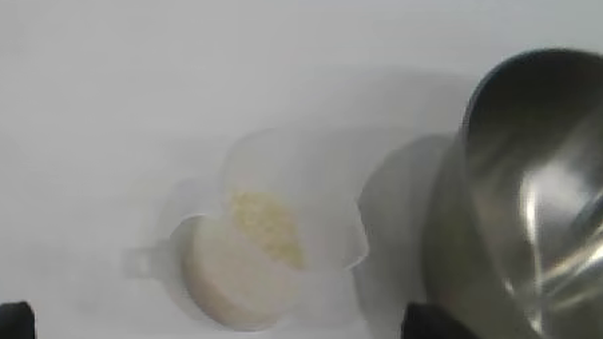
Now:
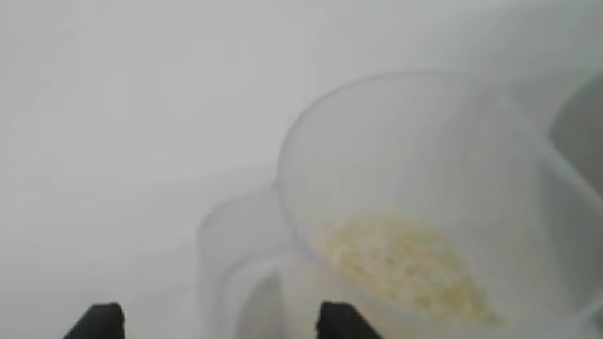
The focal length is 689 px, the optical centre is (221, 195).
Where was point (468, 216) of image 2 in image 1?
[311, 205]
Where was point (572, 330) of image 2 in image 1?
[341, 284]
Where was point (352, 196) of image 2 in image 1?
[250, 172]
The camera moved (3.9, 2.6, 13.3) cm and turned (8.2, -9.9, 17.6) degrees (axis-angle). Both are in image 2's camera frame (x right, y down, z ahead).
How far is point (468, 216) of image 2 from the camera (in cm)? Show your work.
In image 1: (311, 205)
Lens distortion: small
Without the rotation = (311, 205) rotated by (-8.2, 9.9, -17.6) degrees = (450, 257)
Shift in y = 257 − 216 = 41 px
Pixels from centre = 257 − 195 = 62 px
Depth = (focal length × move down − pixels from centre × move ahead) ÷ shift = (689 × 2.6 − 62 × 13.3) ÷ 41 = (1791.4 − 824.6) ÷ 41 = 966.8 ÷ 41 = 23.6 cm
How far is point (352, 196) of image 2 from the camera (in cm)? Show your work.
In image 1: (250, 172)
Lens distortion: small
Without the rotation = (250, 172) rotated by (-8.2, 9.9, -17.6) degrees = (377, 244)
Shift in y = 244 − 196 = 48 px
Pixels from centre = 244 − 195 = 49 px
Depth = (focal length × move down − pixels from centre × move ahead) ÷ shift = (689 × 2.6 − 49 × 13.3) ÷ 48 = (1791.4 − 651.7) ÷ 48 = 1139.7 ÷ 48 = 23.7 cm
